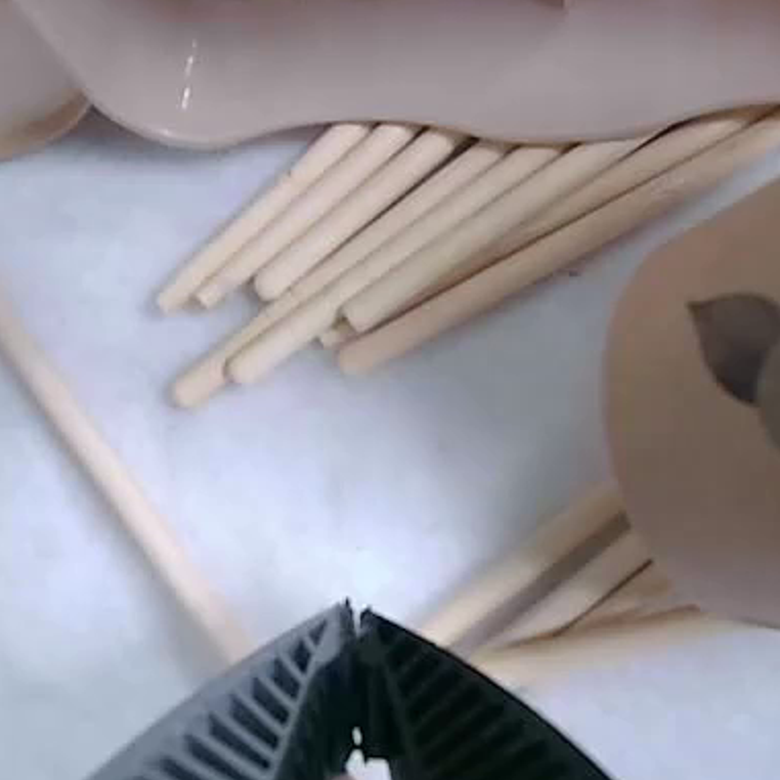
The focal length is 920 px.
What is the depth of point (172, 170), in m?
0.164
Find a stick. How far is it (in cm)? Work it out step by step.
Position in the image: (338, 140)
Edge pixels: (160, 304), (355, 124)
Apparent size = √((355 - 160)² + (304 - 124)²) = 265 px
Real size ≈ 4.5 cm
Depth = focal length × real size / apparent size = 920 × 4.5 / 265 = 15.6 cm
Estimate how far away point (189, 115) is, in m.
0.163
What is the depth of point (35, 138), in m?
0.163
